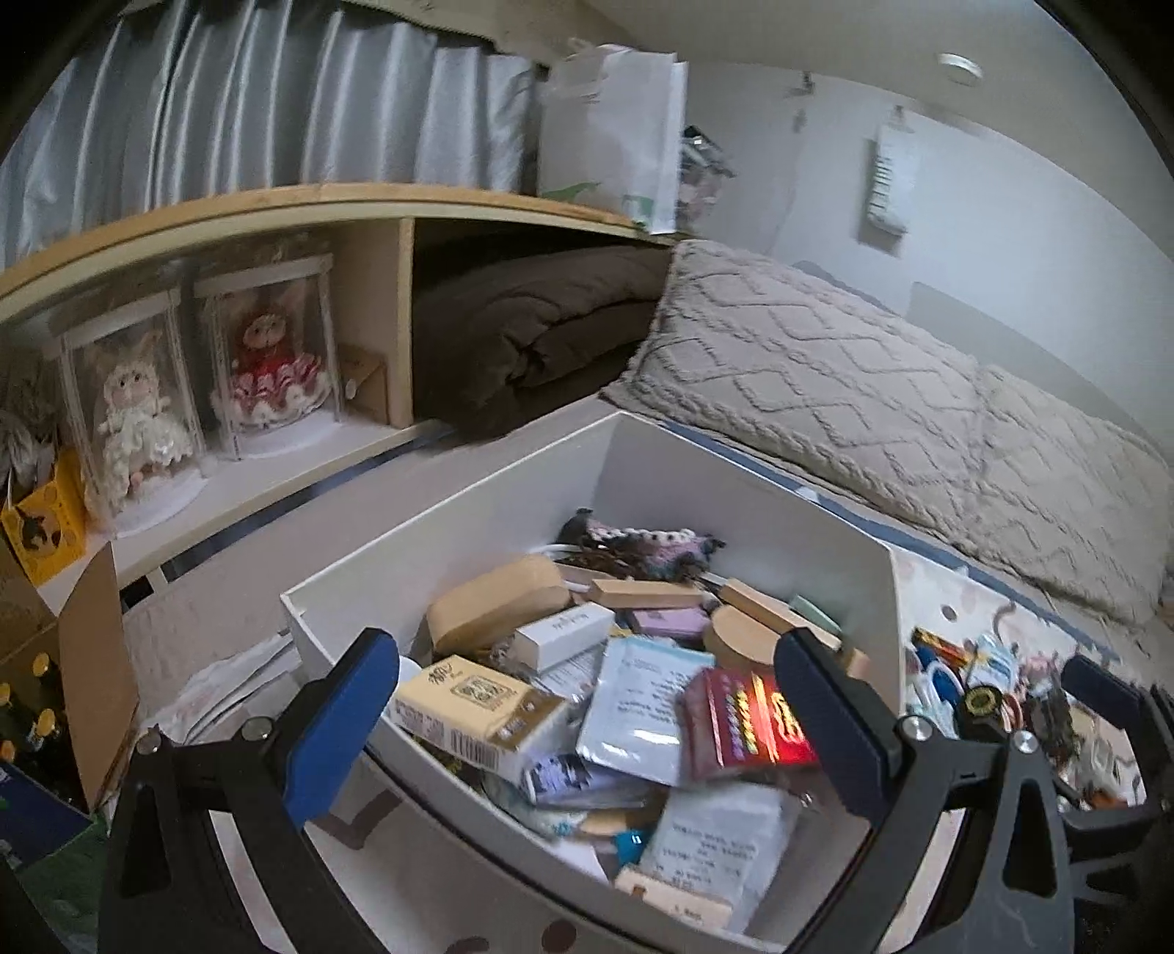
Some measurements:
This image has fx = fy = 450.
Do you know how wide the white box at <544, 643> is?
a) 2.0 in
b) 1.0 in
b)

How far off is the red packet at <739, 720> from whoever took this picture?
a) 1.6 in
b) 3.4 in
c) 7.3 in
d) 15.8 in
c)

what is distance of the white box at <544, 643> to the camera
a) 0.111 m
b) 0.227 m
b)

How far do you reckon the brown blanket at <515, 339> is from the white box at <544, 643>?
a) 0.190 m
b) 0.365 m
b)

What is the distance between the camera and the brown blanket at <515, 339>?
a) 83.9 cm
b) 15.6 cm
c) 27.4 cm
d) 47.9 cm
d)

